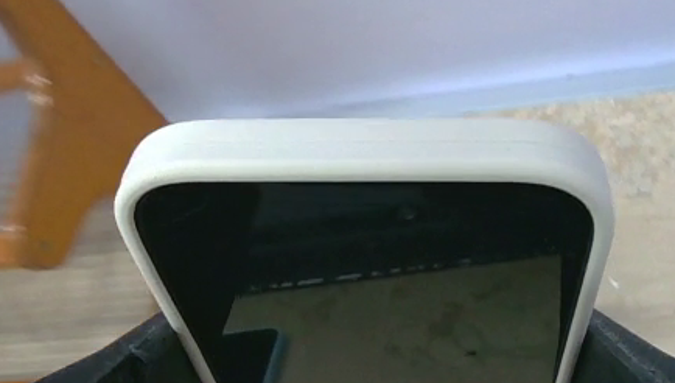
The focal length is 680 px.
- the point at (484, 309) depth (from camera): 11.0 cm
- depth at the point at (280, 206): 10.0 cm
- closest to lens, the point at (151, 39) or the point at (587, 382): The point at (587, 382)
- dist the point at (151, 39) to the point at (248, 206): 43.3 cm
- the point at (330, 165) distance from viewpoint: 9.4 cm
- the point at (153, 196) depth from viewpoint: 10.1 cm
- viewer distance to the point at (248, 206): 10.1 cm
